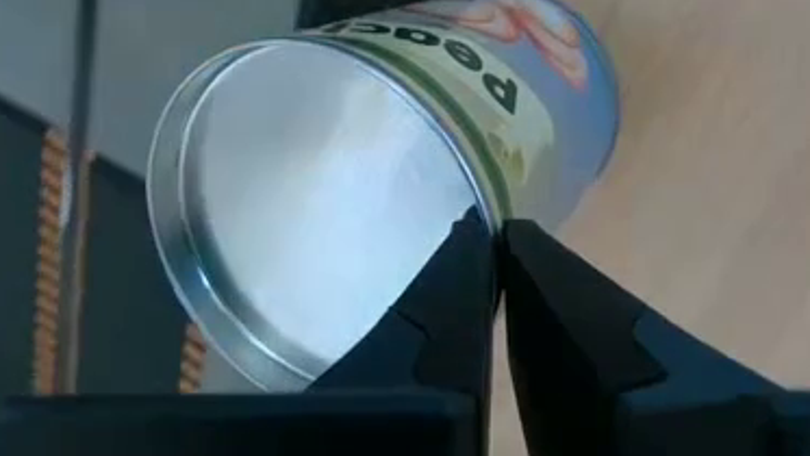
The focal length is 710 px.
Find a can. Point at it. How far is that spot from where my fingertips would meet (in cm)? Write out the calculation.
Where the fingertips would meet: at (495, 253), depth ≈ 11.0 cm
Can: at (339, 131), depth ≈ 12.4 cm
Forward = object depth − fingertip depth = 12.4 − 11.0 = 1.4 cm
Right of the fingertips ≈ -2.6 cm
Down from the fingertips ≈ -1.9 cm
Straight-line distance = √(forward² + right² + down²) = √(1.4² + (-2.6)² + (-1.9)²) = 3.5 cm
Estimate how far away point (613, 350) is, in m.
0.066
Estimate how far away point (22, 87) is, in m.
1.962
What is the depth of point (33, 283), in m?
2.154
